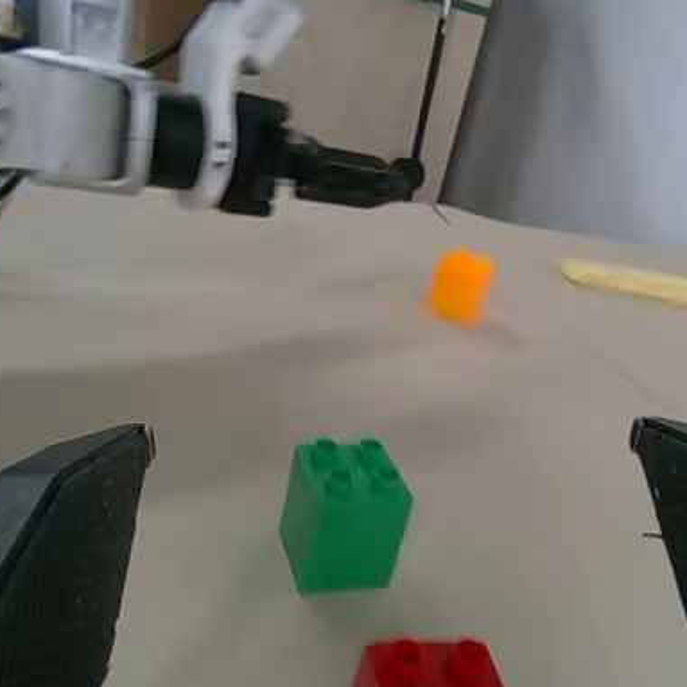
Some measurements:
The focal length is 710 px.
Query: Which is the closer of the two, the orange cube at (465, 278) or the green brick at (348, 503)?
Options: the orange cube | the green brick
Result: the green brick
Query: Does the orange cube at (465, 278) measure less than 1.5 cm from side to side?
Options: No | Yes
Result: No
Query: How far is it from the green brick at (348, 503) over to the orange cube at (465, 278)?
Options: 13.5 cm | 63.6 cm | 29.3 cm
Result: 29.3 cm
